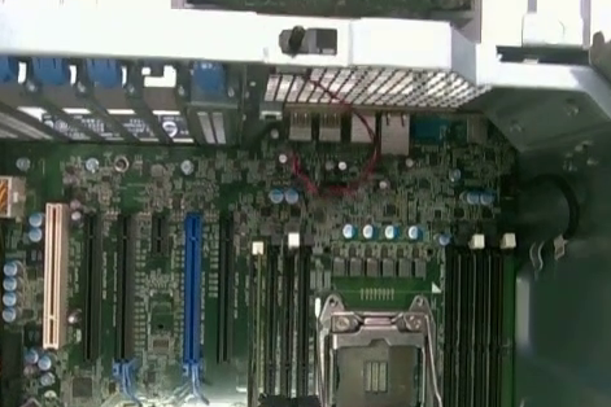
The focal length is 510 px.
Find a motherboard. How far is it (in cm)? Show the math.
Pixel: (187, 284)
Endpoints: (6, 328), (503, 303)
Size in pixels = √((503 - 6)² + (328 - 303)²) = 498 px
Actual size ≈ 31.4 cm
Distance = focal length · actual size / size in pixels = 510 · 31.4 / 498 = 32.2 cm
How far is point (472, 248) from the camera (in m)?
0.318
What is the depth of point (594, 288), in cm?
26.2
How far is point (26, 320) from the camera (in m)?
0.312
